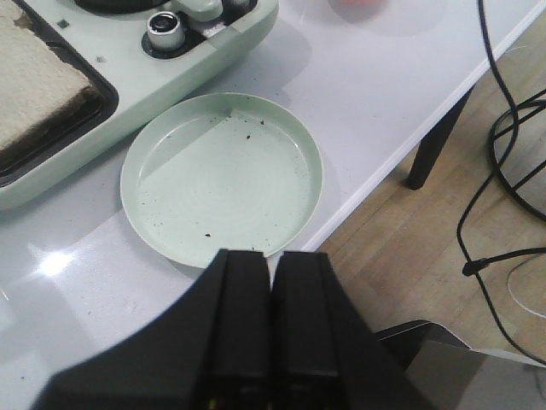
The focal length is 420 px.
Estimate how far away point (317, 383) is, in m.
0.070
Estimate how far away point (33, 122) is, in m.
0.342
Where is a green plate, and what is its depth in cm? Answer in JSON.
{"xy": [223, 172], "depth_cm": 40.3}
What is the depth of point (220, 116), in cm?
43.4
